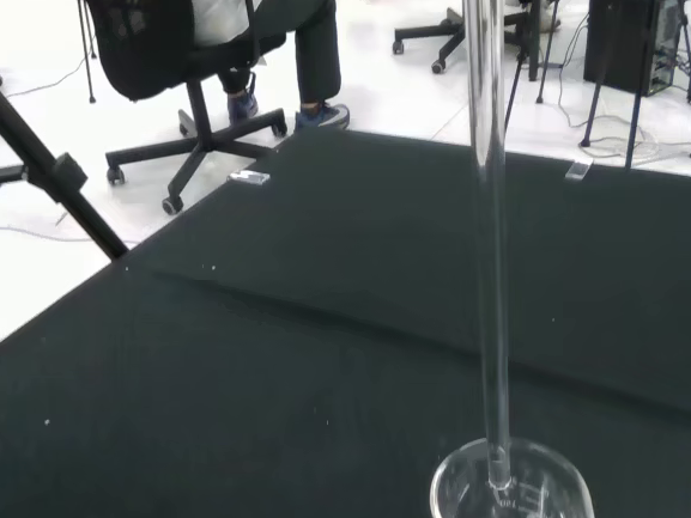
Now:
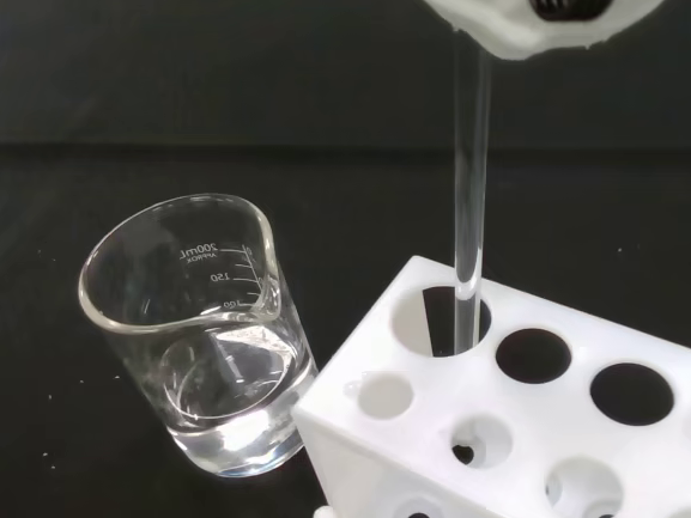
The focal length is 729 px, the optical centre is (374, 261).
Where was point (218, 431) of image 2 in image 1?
out of view
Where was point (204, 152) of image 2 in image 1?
[457, 351]
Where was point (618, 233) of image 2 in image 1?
out of view
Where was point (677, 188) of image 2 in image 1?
out of view
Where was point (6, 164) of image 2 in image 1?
[289, 320]
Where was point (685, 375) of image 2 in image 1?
out of view
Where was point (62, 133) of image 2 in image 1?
[336, 303]
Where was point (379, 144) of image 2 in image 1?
[619, 385]
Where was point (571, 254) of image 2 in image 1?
out of view
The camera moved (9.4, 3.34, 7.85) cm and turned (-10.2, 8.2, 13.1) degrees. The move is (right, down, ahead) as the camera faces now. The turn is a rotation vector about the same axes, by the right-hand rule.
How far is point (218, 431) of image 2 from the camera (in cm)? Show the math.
Same point in image 1: out of view, so can't triangulate
Estimated depth ≈ 27.2 cm
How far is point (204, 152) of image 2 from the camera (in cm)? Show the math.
Same point in image 1: (457, 351)
Lens distortion: small
Without the rotation = (457, 351) rotated by (10.2, -8.2, -13.1) degrees = (356, 212)
Shift in x = 356 - 204 = 152 px
Pixels from centre = 356 - 374 = -18 px
Depth = (focal length * move right - pixels from centre * move ahead) / shift = (729 * 9.4 - (-18) * 7.85) / 152 = (6852.6 - (-141.3)) / 152 = 6993.9 / 152 = 46.0 cm
